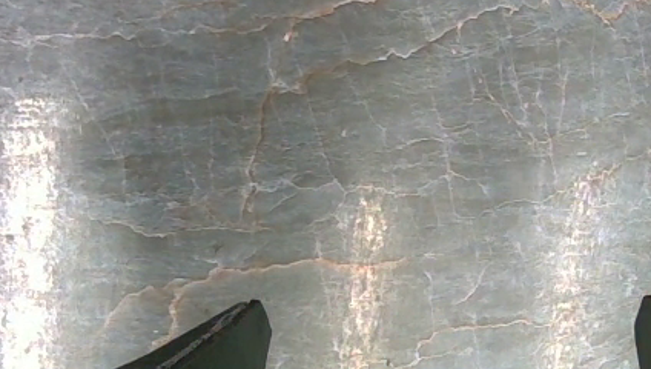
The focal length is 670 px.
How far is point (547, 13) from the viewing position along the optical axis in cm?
25.2

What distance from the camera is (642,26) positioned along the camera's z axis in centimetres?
26.2

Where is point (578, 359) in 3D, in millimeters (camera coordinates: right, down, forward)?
(110, 76, 273)

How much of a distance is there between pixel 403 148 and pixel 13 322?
13.6 centimetres

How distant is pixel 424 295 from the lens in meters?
0.252

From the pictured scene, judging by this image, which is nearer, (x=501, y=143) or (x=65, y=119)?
(x=65, y=119)

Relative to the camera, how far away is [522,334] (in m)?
0.265

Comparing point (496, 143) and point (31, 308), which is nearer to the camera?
point (31, 308)

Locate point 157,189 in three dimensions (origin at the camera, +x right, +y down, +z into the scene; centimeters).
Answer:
(-5.2, 0.2, 22.7)

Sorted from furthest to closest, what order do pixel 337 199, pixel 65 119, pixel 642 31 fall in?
pixel 642 31 → pixel 337 199 → pixel 65 119

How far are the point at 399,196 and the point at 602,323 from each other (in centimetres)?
11.3

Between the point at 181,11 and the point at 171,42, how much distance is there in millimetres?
10

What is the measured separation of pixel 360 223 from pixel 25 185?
0.104m

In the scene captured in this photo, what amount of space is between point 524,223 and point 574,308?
47mm

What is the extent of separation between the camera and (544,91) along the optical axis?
0.255m

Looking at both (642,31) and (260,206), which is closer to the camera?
(260,206)

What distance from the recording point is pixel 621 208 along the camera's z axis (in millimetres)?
269

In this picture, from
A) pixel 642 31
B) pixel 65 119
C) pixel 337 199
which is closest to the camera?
pixel 65 119

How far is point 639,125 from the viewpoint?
267mm

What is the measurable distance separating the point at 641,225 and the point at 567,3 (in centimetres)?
10.1

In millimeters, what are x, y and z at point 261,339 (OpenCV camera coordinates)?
(-13, 34, 149)

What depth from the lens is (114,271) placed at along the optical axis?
0.227m

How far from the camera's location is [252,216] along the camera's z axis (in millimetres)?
235
